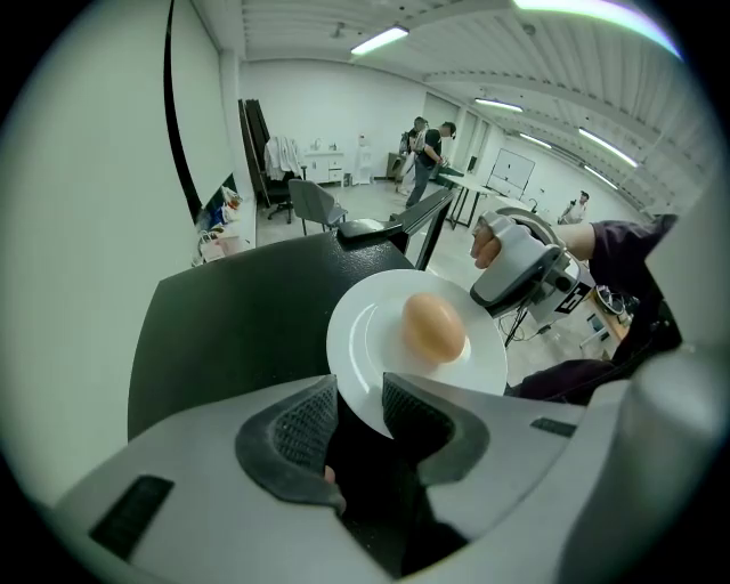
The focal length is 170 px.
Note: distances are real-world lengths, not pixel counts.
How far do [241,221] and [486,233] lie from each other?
2206 millimetres

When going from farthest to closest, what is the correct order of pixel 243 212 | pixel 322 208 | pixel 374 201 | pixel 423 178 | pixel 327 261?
pixel 374 201 → pixel 423 178 → pixel 243 212 → pixel 322 208 → pixel 327 261

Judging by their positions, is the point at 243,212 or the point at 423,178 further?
the point at 423,178

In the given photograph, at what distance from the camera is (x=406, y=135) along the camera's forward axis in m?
2.651

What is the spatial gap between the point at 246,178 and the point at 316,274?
3135mm

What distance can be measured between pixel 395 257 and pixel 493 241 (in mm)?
119

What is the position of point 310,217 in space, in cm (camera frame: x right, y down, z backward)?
(-49.1, -70.5, -150.9)

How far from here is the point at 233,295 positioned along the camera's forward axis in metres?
0.172

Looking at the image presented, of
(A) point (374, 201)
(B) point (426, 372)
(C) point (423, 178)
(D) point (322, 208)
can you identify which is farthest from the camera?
(A) point (374, 201)

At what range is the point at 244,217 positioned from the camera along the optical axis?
170.8 cm

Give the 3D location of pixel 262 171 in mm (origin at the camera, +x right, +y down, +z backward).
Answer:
(-1583, -1909, -2172)

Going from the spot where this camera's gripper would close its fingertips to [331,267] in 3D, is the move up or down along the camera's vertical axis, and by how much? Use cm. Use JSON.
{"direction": "up", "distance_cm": 8.3}

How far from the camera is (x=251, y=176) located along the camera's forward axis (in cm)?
223.3

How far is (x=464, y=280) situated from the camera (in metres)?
1.832

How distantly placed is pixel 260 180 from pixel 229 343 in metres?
3.347

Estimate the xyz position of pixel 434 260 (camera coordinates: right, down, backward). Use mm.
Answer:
(859, -384, -1990)

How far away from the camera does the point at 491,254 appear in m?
0.150

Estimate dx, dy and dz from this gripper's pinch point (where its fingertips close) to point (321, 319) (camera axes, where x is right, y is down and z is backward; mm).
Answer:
(-49, -26, -53)

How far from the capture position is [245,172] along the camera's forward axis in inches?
80.07

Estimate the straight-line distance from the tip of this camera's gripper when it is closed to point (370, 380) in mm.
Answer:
21

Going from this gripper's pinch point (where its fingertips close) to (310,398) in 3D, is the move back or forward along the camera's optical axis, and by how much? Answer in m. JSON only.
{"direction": "back", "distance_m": 0.032}

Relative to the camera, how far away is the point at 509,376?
1123 millimetres

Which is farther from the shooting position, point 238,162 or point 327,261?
point 238,162

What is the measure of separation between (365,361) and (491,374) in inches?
4.66

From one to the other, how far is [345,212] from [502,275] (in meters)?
1.762

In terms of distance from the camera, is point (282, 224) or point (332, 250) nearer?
point (332, 250)

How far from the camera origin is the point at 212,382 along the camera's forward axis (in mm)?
115
